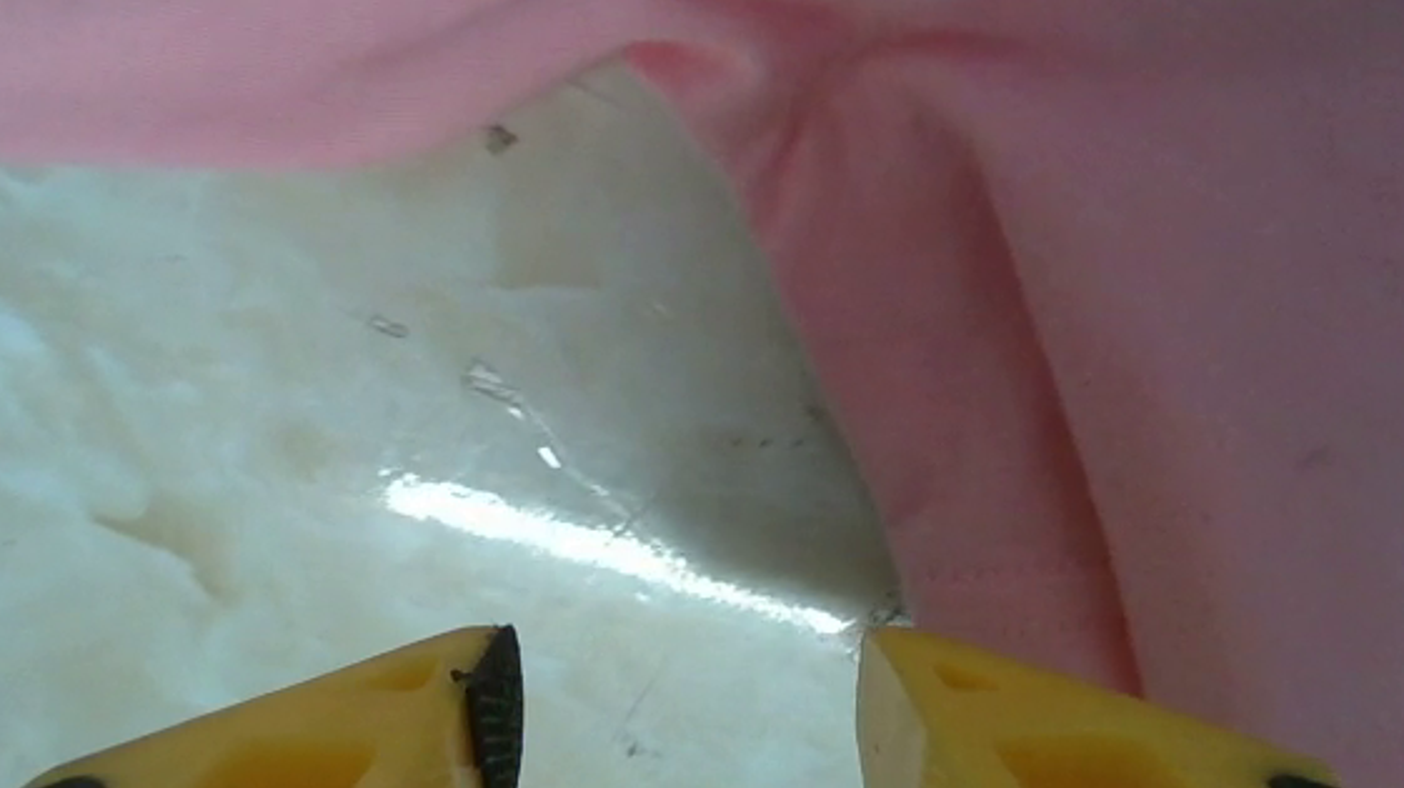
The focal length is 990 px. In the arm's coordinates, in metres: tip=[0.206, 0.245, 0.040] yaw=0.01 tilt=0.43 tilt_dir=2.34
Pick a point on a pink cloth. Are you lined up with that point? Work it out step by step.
Pink cloth: at (1062, 6)
Spot straight below the gripper: (760, 553)
Error right in the picture ≈ 0.033 m
Error up in the picture ≈ 0.065 m
Picture right, in the arm's axes = (cos(yaw), sin(yaw)) = (cos(0.01), sin(0.01)) = (1.000, 0.010)
Picture up, in the arm's axes = (-sin(yaw), cos(yaw)) = (-0.010, 1.000)
Move = error right · picture right + error up · picture up = 0.033 · (1.000, 0.010) + 0.065 · (-0.010, 1.000) = (0.032, 0.065) m
Target = tip + move = (0.206, 0.245) + (0.032, 0.065) = (0.238, 0.310) m
Length of the move = √(0.032² + 0.065²) = 0.072 m
Lined up (within 0.02 m)? 0.072 ≥ 0.02, so no
